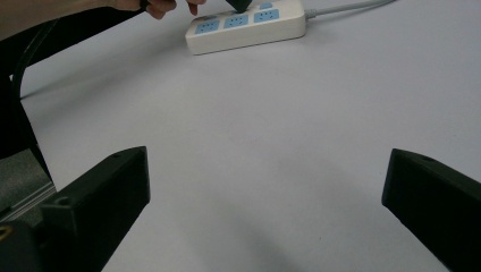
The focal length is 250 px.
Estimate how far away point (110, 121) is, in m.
0.299
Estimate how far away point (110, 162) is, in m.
0.081
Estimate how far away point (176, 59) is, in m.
0.360
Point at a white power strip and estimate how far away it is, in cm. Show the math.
Pixel: (271, 22)
Edge pixels: (186, 36), (304, 16)
Apparent span = sqrt((304 - 186)^2 + (36 - 16)^2) = 120 px
Physical span: about 15.7 cm
Depth = focal length * physical span / apparent span = 250 * 15.7 / 120 = 32.7 cm
